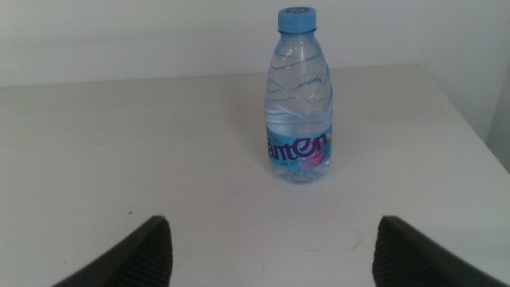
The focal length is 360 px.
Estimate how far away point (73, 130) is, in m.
0.508
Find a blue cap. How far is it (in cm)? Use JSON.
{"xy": [296, 17], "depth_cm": 28.1}
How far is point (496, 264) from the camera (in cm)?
27.3
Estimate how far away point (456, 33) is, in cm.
57.1
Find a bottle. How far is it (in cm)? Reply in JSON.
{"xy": [298, 100], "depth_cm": 31.4}
